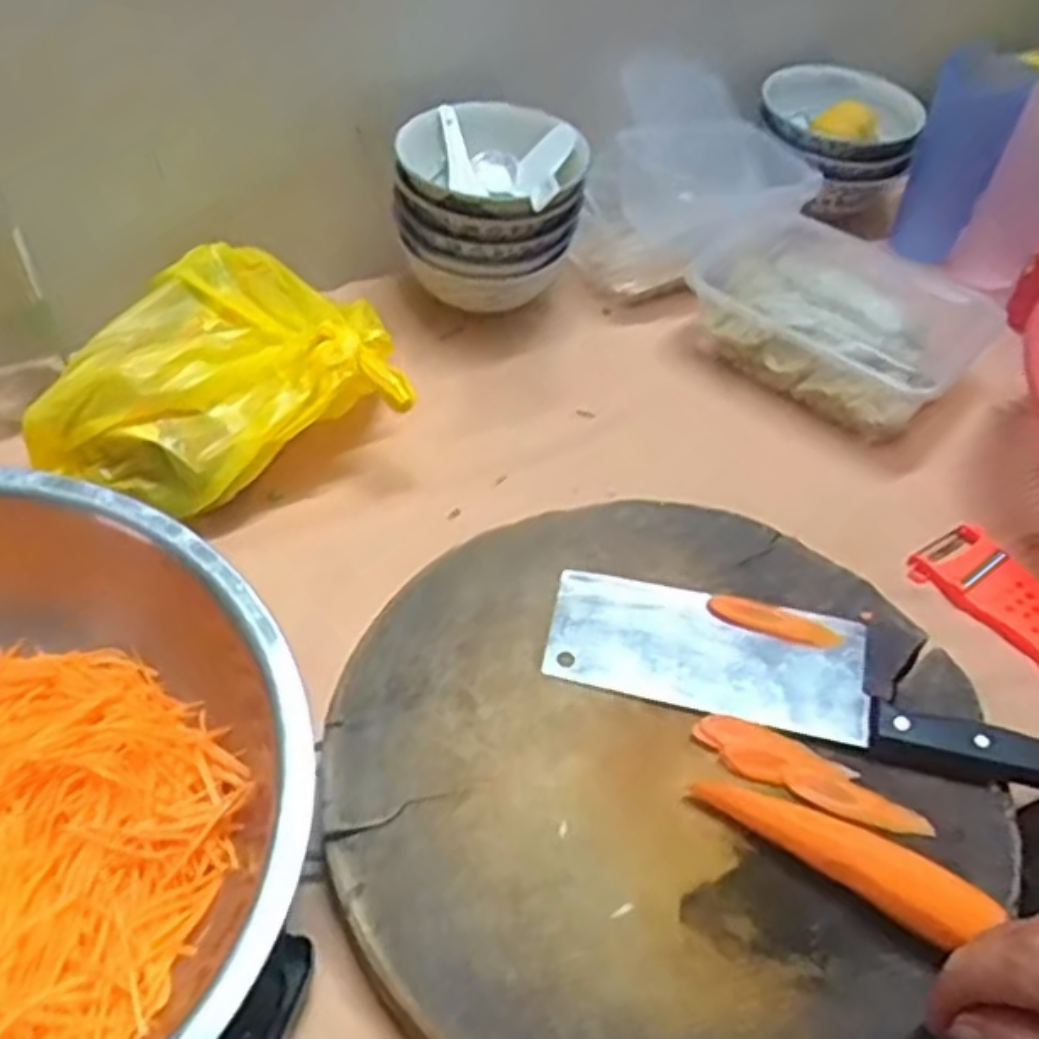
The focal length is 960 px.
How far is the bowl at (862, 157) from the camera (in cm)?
89.7
